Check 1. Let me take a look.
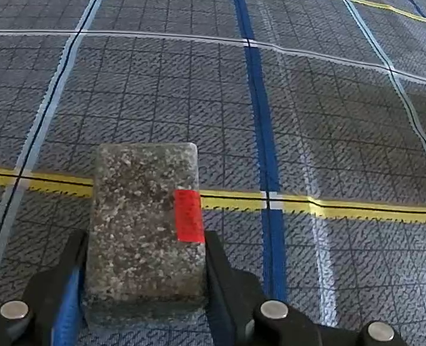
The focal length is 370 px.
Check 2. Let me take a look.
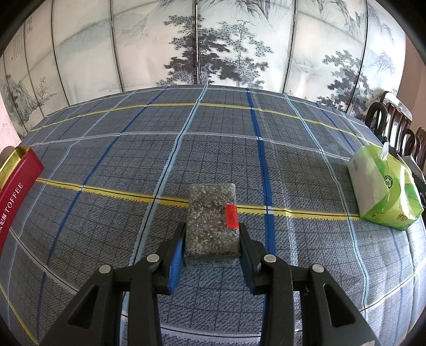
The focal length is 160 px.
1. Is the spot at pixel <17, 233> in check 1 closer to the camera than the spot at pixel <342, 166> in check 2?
Yes.
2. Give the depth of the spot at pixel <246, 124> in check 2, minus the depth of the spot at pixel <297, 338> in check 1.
164mm.
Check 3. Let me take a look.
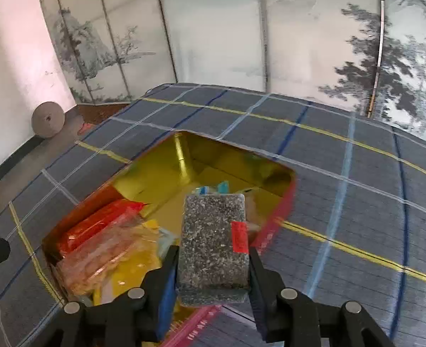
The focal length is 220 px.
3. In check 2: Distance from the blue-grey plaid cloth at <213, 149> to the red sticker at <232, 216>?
108mm.
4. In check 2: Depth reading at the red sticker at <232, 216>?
108mm.
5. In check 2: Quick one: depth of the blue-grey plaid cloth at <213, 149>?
195mm.
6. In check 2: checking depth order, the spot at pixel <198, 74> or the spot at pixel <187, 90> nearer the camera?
The spot at pixel <187, 90>.
